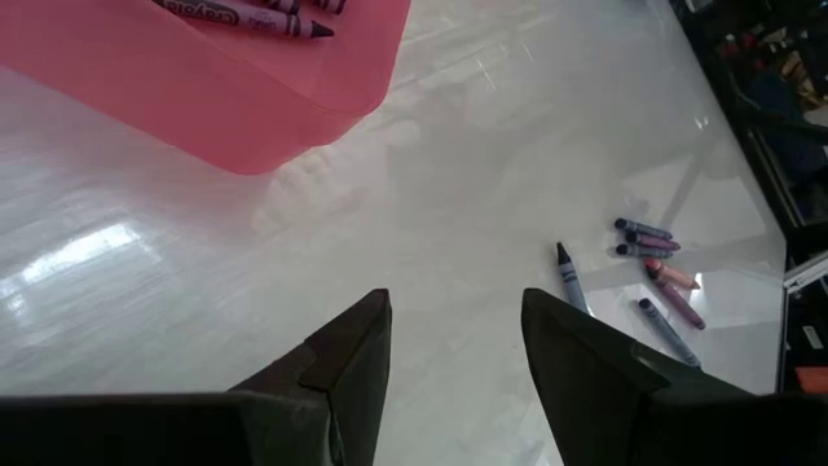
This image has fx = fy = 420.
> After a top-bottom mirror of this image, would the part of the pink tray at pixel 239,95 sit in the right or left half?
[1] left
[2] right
[1] left
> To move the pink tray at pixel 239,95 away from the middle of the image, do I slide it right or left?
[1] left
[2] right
[1] left
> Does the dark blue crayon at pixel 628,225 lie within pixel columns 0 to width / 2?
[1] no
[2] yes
[1] no
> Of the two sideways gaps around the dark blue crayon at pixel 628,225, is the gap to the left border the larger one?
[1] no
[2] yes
[2] yes
